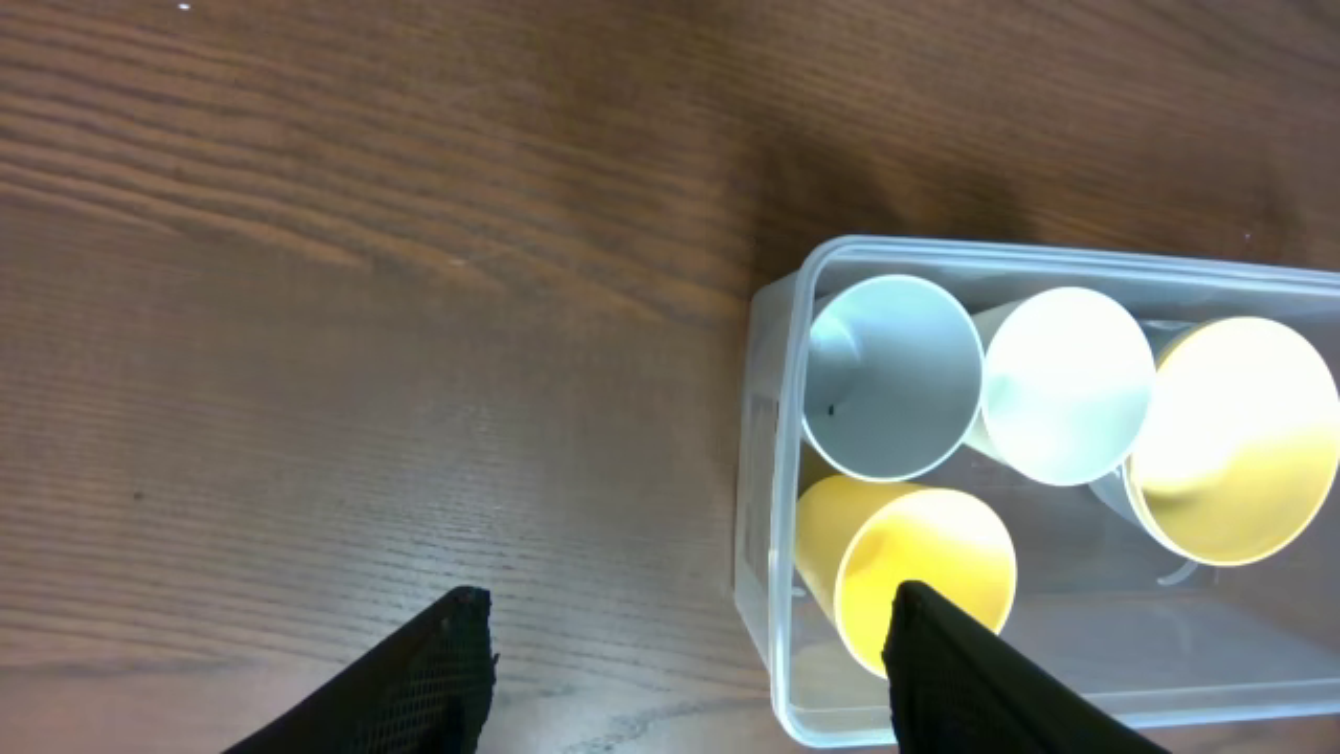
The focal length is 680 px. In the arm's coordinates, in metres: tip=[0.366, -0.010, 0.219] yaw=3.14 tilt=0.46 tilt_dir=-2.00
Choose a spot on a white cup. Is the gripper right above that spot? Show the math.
White cup: at (1068, 384)
Where the gripper would land: (573, 429)
Offset right in the image ≈ 0.199 m
Offset up in the image ≈ 0.025 m
Image right, in the arm's axes = (cos(yaw), sin(yaw)) = (cos(3.14), sin(3.14)) = (-1.000, 0.002)
Image up, in the arm's axes = (-sin(yaw), cos(yaw)) = (-0.002, -1.000)
Move = offset right × image right + offset up × image up = 0.199 × (-1.000, 0.002) + 0.025 × (-0.002, -1.000) = (-0.199, -0.025) m
Target = tip + move = (0.366, -0.010) + (-0.199, -0.025) = (0.167, -0.035) m
Distance to move = √((-0.199)² + (-0.025)²) = 0.201 m
Lined up (within 0.02 m)? 0.201 ≥ 0.02, so no
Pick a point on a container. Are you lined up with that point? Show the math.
Container: at (1188, 646)
Where the gripper would land: (573, 429)
Offset right in the image ≈ 0.326 m
Offset up in the image ≈ -0.118 m
Image right, in the arm's axes = (cos(yaw), sin(yaw)) = (cos(3.14), sin(3.14)) = (-1.000, 0.002)
Image up, in the arm's axes = (-sin(yaw), cos(yaw)) = (-0.002, -1.000)
Move = offset right × image right + offset up × image up = 0.326 × (-1.000, 0.002) + (-0.118) × (-0.002, -1.000) = (-0.326, 0.119) m
Target = tip + move = (0.366, -0.010) + (-0.326, 0.119) = (0.040, 0.109) m
Distance to move = √((-0.326)² + 0.119²) = 0.347 m
Lined up (within 0.02 m)? 0.347 ≥ 0.02, so no
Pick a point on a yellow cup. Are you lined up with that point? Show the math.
Yellow cup: at (1230, 463)
Where the gripper would land: (573, 429)
Offset right in the image ≈ 0.338 m
Offset up in the image ≈ -0.018 m
Image right, in the arm's axes = (cos(yaw), sin(yaw)) = (cos(3.14), sin(3.14)) = (-1.000, 0.002)
Image up, in the arm's axes = (-sin(yaw), cos(yaw)) = (-0.002, -1.000)
Move = offset right × image right + offset up × image up = 0.338 × (-1.000, 0.002) + (-0.018) × (-0.002, -1.000) = (-0.338, 0.019) m
Target = tip + move = (0.366, -0.010) + (-0.338, 0.019) = (0.028, 0.009) m
Distance to move = √((-0.338)² + 0.019²) = 0.339 m
Lined up (within 0.02 m)? 0.339 ≥ 0.02, so no
